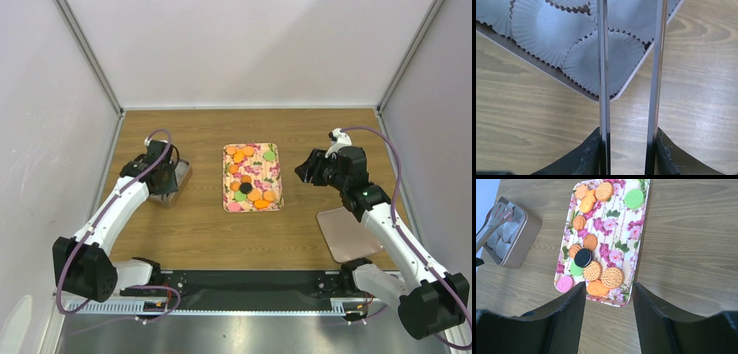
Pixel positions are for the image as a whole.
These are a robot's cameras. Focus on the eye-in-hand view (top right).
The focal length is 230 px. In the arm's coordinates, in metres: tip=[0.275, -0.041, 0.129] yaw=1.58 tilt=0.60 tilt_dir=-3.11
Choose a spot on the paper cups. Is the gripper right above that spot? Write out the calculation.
Paper cups: pixel (547, 21)
Spot straight below the gripper: (631, 91)
Gap right in the image ~ -0.078 m
Gap up in the image ~ 0.076 m
Image right, in the arm's axes = (cos(yaw), sin(yaw)) = (cos(1.58), sin(1.58)) = (-0.009, 1.000)
Image up, in the arm's axes = (-sin(yaw), cos(yaw)) = (-1.000, -0.009)
Move = gap right * image right + gap up * image up = -0.078 * (-0.009, 1.000) + 0.076 * (-1.000, -0.009) = (-0.075, -0.079) m
New position = tip + move = (0.275, -0.041) + (-0.075, -0.079) = (0.200, -0.120) m
Length of the move = sqrt((-0.075)**2 + (-0.079)**2) = 0.109 m
Lined up (within 0.02 m)? 0.109 >= 0.02, so no
